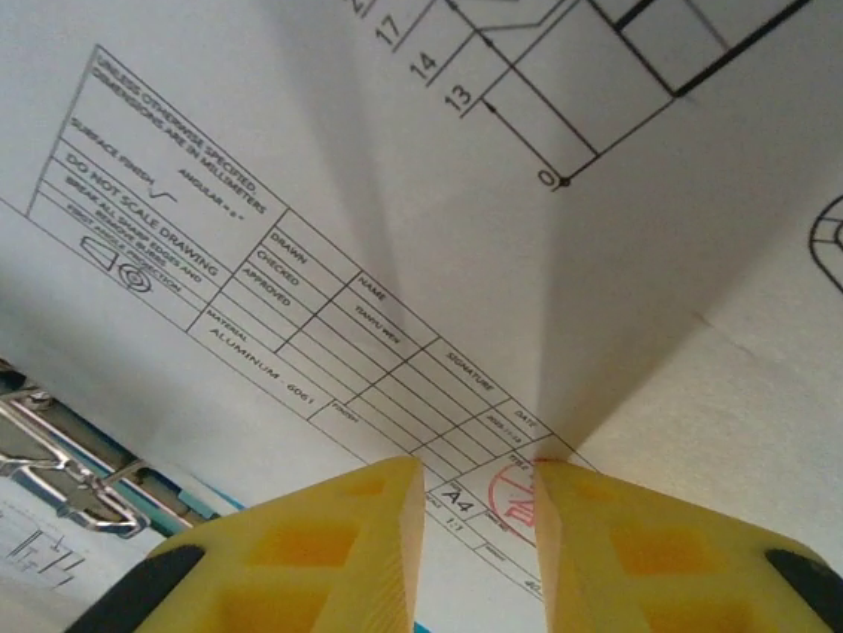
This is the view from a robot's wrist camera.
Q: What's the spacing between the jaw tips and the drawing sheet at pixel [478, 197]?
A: 5.3 centimeters
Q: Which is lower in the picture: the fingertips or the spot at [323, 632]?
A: the spot at [323, 632]
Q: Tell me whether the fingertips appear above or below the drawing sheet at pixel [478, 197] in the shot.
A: below
